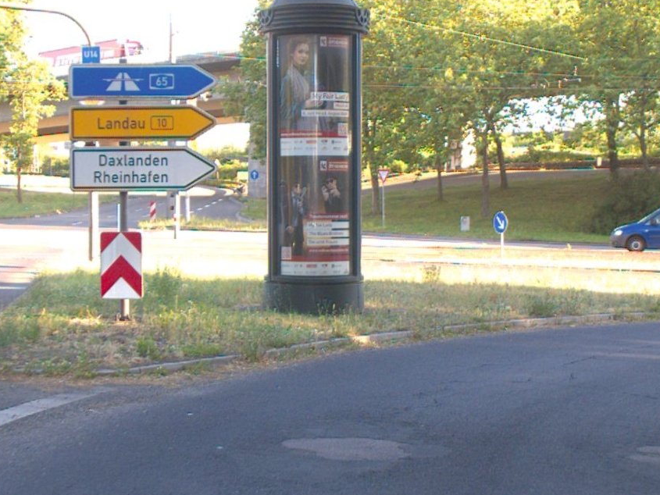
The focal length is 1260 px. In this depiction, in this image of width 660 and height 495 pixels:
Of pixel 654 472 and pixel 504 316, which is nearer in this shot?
pixel 654 472

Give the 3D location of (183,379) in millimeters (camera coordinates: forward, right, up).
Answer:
(12094, -1406, -1206)

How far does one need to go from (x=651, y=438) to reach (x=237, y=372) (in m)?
4.48

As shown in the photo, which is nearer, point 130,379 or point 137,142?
point 130,379

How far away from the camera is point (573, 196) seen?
249ft

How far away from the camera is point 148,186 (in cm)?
1470

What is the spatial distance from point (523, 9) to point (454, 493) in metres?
61.3

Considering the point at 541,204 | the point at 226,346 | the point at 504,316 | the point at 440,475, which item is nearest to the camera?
the point at 440,475

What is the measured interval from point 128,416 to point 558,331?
1078 cm

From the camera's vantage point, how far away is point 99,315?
15.0 metres

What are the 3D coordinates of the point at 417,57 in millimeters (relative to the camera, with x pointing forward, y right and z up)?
(64463, 4443, 9244)

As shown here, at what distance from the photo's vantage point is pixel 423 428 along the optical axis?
10062 millimetres

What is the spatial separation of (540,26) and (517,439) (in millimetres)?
55369

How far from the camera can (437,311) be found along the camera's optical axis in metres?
19.4

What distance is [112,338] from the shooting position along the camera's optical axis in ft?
44.3

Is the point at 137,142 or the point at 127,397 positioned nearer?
the point at 127,397

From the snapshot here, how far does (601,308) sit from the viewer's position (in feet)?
72.8

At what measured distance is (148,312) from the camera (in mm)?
16717

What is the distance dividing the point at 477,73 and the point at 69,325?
4965cm

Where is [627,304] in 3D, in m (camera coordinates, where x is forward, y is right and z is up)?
(22.85, 5.28, -0.96)

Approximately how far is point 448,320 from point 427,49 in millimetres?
47982

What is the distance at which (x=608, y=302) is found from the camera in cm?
2305

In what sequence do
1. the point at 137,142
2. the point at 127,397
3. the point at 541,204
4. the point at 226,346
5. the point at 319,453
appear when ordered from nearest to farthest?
1. the point at 319,453
2. the point at 127,397
3. the point at 226,346
4. the point at 137,142
5. the point at 541,204
